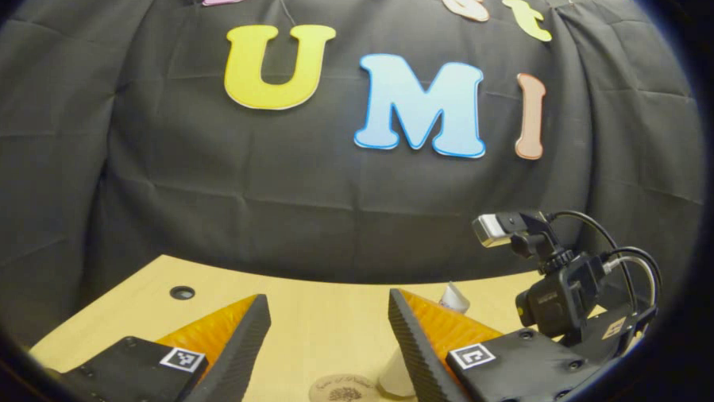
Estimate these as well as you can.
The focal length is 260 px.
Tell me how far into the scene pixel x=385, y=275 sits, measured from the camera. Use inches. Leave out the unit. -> 31.7
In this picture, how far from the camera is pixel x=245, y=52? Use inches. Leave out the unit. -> 24.1
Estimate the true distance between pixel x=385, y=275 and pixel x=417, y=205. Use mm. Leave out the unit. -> 279
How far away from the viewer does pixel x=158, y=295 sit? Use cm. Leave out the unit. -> 39.5
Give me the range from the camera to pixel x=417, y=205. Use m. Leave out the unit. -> 0.769
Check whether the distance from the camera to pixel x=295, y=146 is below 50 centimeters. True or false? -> false
